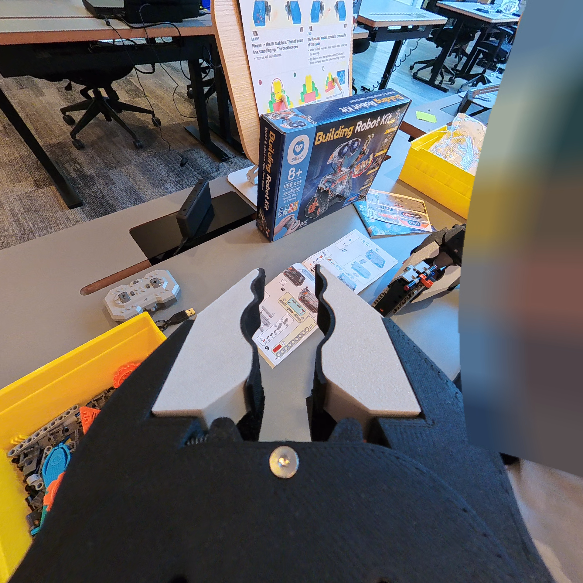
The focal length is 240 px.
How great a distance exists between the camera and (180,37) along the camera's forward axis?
122.9 centimetres

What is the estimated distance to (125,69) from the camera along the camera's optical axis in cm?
158.5

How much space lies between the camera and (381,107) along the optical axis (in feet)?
1.442

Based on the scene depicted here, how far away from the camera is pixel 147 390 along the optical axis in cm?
6.8

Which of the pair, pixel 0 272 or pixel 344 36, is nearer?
pixel 0 272

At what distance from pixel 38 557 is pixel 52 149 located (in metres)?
2.567

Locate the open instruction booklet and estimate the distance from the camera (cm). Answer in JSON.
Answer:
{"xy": [358, 260], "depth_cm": 53.2}

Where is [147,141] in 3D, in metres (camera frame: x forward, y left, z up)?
(1.913, 1.125, 1.172)

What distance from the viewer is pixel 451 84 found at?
381.3 centimetres

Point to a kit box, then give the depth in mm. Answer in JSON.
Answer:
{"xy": [325, 164], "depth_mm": 448}

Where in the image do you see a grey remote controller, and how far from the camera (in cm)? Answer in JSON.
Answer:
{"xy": [142, 293], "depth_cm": 38.7}

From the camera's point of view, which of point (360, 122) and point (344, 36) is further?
point (344, 36)

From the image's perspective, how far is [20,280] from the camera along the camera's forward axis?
41.2 centimetres

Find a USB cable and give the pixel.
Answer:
(179,315)

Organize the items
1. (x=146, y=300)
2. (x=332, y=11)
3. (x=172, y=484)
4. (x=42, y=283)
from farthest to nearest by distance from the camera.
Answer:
1. (x=332, y=11)
2. (x=42, y=283)
3. (x=146, y=300)
4. (x=172, y=484)

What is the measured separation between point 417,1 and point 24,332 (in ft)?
25.985

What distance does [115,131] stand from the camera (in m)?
1.944

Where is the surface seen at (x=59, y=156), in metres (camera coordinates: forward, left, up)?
(1.685, 1.597, 0.930)

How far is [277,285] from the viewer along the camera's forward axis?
0.458m

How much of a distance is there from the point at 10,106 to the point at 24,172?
502mm
